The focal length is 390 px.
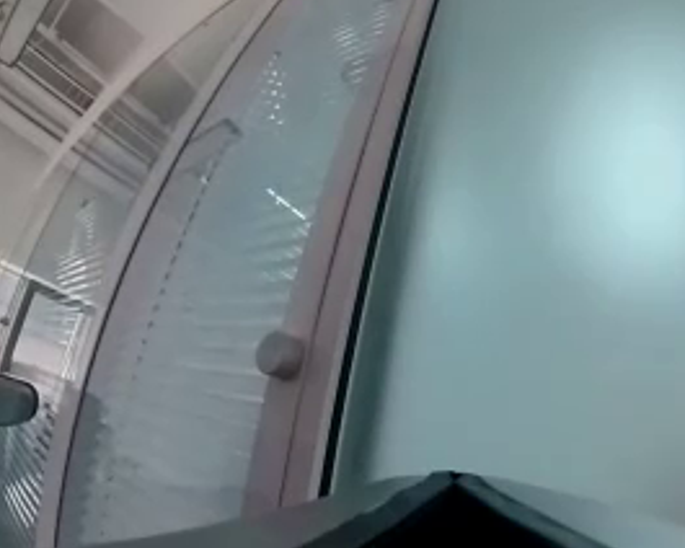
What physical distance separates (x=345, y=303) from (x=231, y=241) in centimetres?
21.2

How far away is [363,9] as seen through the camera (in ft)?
1.735

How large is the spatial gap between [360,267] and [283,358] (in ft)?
0.268

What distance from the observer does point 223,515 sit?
28.9 cm

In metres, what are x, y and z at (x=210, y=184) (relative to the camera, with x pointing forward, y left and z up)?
(0.539, 0.180, 0.118)

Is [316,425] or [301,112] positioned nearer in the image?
[316,425]

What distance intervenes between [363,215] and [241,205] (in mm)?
206

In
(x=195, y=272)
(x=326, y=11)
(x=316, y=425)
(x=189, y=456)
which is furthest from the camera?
(x=326, y=11)

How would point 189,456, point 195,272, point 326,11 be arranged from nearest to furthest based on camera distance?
point 189,456
point 195,272
point 326,11

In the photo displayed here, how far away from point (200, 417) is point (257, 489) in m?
0.121

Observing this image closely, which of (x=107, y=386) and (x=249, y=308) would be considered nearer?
(x=249, y=308)

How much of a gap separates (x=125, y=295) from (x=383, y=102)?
1.437 feet

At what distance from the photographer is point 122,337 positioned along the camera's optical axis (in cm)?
51.8

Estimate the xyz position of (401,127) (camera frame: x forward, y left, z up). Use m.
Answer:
(0.342, -0.049, 0.133)

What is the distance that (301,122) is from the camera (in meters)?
0.462

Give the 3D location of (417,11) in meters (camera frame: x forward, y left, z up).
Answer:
(0.420, -0.074, 0.320)

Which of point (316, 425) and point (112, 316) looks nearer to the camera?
point (316, 425)

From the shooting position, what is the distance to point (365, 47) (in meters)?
0.456

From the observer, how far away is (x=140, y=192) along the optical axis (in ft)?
2.226

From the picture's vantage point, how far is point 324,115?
437 mm

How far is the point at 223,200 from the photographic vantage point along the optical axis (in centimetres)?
49.6

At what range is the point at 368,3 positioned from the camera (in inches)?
20.72

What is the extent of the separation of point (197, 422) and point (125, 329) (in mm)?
237
